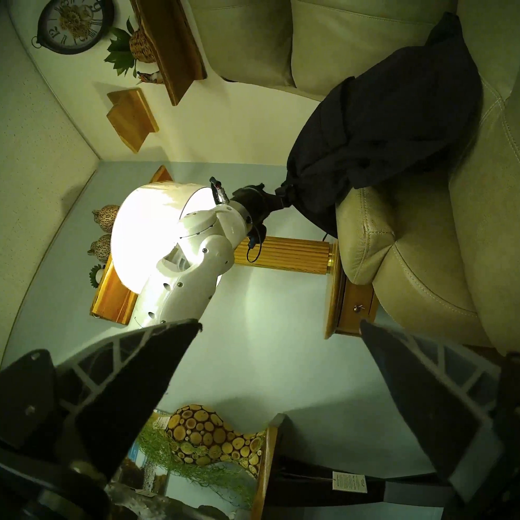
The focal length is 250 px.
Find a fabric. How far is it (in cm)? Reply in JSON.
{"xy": [390, 122], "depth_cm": 31.1}
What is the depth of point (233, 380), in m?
1.084
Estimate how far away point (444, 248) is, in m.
0.330
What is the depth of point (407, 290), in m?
0.345
